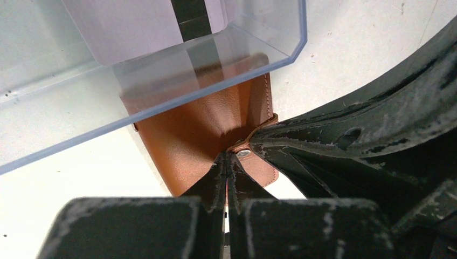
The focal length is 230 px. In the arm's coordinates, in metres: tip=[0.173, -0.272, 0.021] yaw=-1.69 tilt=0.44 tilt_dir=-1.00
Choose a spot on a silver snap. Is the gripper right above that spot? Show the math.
Silver snap: pixel (243, 154)
Going straight down, the gripper lands at: (220, 145)
Gap right in the picture ≈ 0.012 m
Gap up in the picture ≈ -0.002 m
Picture right, in the arm's axes = (cos(yaw), sin(yaw)) = (cos(-1.69), sin(-1.69)) = (-0.119, -0.993)
Picture up, in the arm's axes = (-sin(yaw), cos(yaw)) = (0.993, -0.119)
Move = gap right × picture right + gap up × picture up = 0.012 × (-0.119, -0.993) + (-0.002) × (0.993, -0.119) = (-0.003, -0.012) m
Target = tip + move = (0.173, -0.272) + (-0.003, -0.012) = (0.170, -0.284) m
Length of the move = √((-0.003)² + (-0.012)²) = 0.012 m
Lined up (within 0.02 m)? 0.012 < 0.02, so yes
